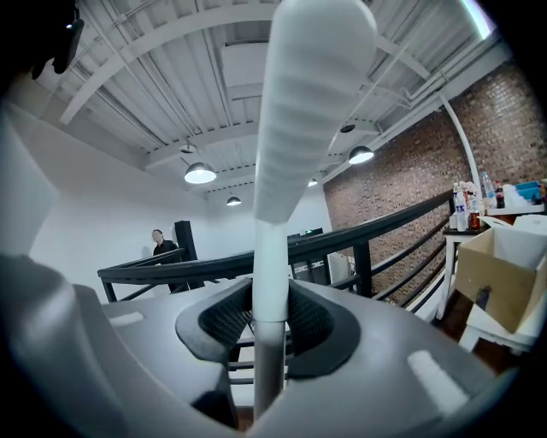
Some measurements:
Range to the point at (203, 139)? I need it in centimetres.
roughly 212.9 cm

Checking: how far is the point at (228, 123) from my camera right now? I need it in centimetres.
roughly 211.3 cm

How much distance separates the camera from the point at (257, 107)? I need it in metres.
roughly 1.874 m

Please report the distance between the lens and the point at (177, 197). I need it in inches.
roughly 131.4 in

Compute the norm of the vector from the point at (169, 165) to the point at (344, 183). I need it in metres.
roughly 5.930 m

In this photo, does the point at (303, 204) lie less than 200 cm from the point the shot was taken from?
no

